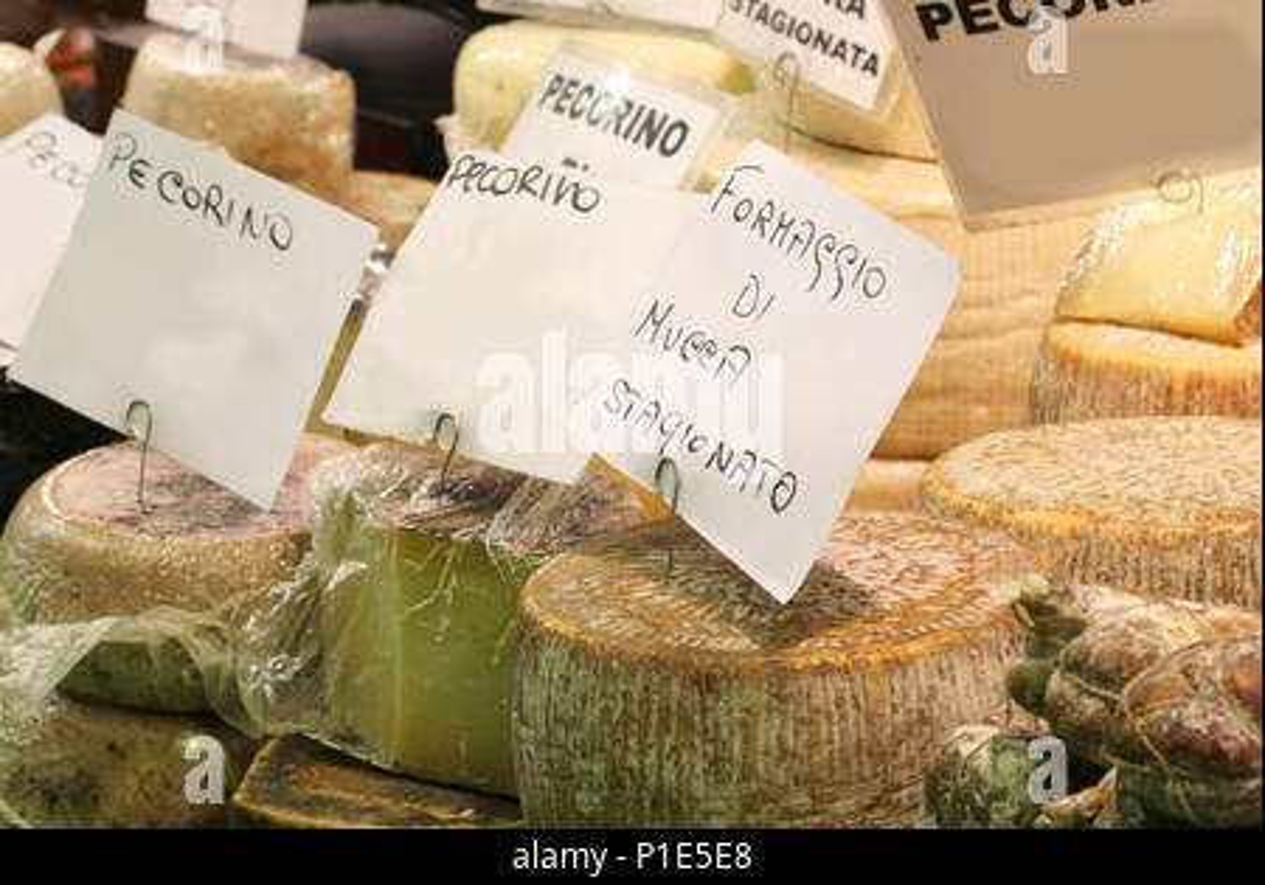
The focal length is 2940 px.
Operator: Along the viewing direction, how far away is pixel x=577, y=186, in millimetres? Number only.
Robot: 1330
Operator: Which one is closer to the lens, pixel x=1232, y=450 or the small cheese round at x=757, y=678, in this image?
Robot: small cheese round at x=757, y=678
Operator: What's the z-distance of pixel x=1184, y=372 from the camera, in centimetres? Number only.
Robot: 136.3
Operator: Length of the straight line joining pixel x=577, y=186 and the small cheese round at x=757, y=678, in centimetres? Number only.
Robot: 31.1
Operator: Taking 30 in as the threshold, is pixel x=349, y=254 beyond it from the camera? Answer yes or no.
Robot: yes
